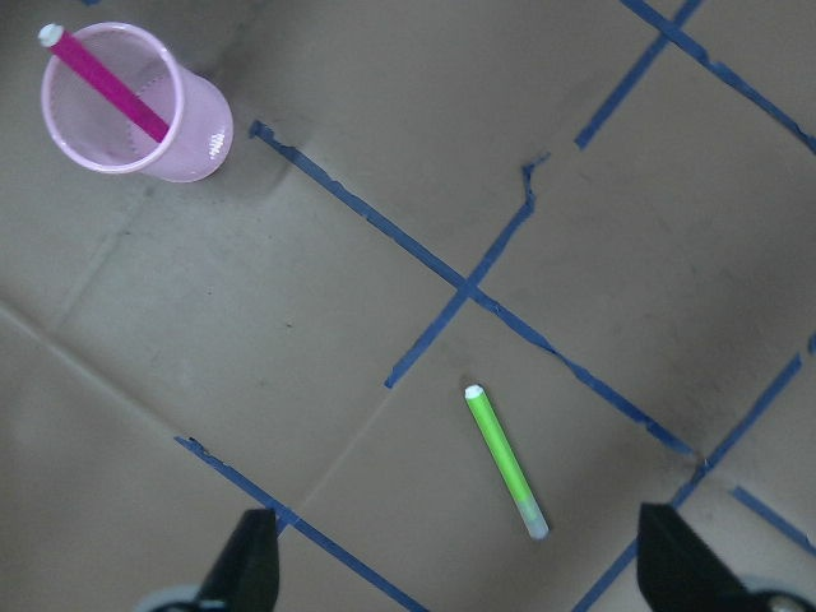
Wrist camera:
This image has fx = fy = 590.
which direction should the robot hand go, and how much, to face the pink plastic pen straight on
Answer:
In its own frame, the gripper should go toward the pink plastic pen by 22 centimeters left and 20 centimeters up.
Estimate depth: the pink plastic pen.
Answer:
The range from the camera to the pink plastic pen is 34 centimeters.
